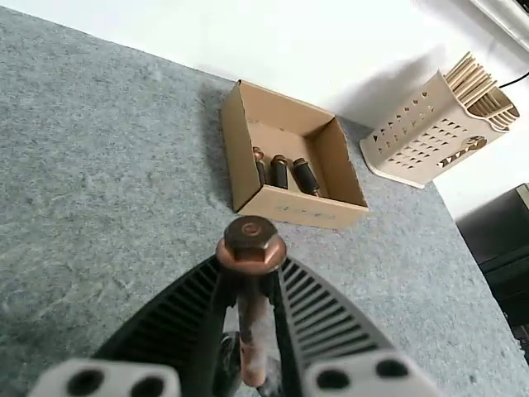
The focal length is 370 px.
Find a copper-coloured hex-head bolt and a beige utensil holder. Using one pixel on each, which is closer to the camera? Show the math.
Copper-coloured hex-head bolt: pixel (250, 248), depth ≈ 11.5 cm
Beige utensil holder: pixel (431, 134), depth ≈ 52.1 cm
Depths: 11.5 < 52.1
Closer: copper-coloured hex-head bolt
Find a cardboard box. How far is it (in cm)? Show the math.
Location: (261, 117)
Edges: (285, 96), (303, 224)
Size in pixels = √((303 − 285)² + (224 − 96)²) = 129 px
Real size ≈ 16.0 cm
Depth = focal length × real size ÷ size in pixels = 370 × 16.0 ÷ 129 = 45.9 cm
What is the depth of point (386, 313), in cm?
42.6
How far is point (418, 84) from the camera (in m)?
0.59
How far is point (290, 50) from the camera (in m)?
0.48
